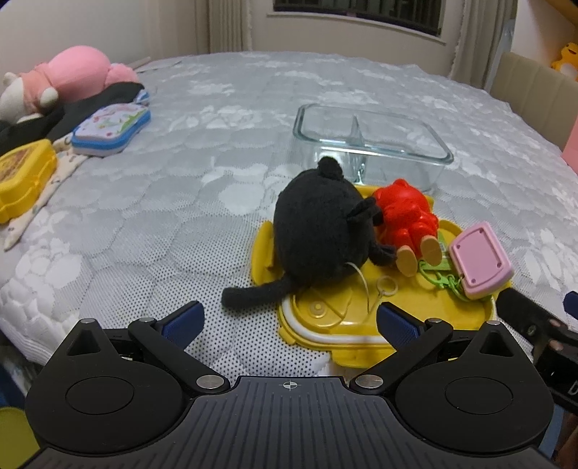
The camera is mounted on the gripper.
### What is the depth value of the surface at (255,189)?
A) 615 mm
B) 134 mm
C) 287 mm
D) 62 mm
C

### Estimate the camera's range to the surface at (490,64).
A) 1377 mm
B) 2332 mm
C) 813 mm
A

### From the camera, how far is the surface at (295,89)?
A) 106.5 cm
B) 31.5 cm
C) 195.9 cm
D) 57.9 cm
D

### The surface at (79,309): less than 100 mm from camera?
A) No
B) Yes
A

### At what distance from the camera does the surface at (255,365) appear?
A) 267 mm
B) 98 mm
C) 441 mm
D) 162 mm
D

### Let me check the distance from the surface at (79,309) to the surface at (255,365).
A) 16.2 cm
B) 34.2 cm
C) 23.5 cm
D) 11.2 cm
A

